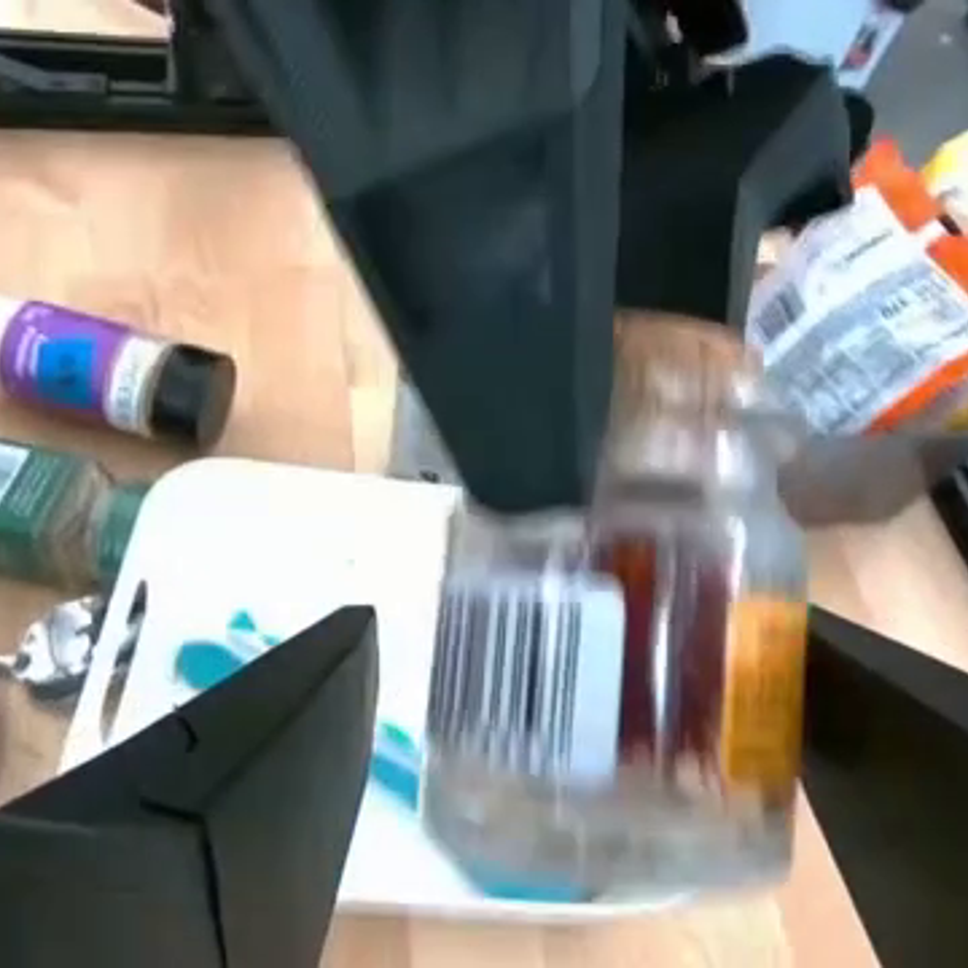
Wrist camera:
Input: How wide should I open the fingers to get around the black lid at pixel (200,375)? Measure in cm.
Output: 3.5cm.
